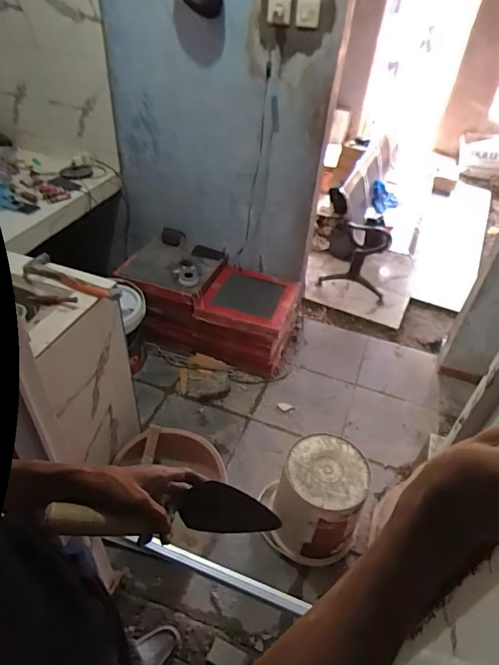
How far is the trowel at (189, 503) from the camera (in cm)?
52.5
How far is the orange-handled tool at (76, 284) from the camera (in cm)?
127.0
